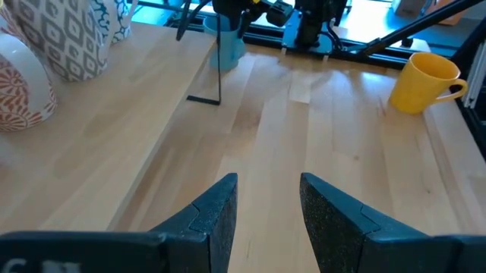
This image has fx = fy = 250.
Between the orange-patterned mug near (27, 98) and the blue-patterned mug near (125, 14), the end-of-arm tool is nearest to the orange-patterned mug.
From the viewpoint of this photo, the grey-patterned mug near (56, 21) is 24.1 centimetres away.
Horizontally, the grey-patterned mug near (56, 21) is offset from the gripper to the left.
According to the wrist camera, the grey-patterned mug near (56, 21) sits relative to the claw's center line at 8.3 centimetres up.
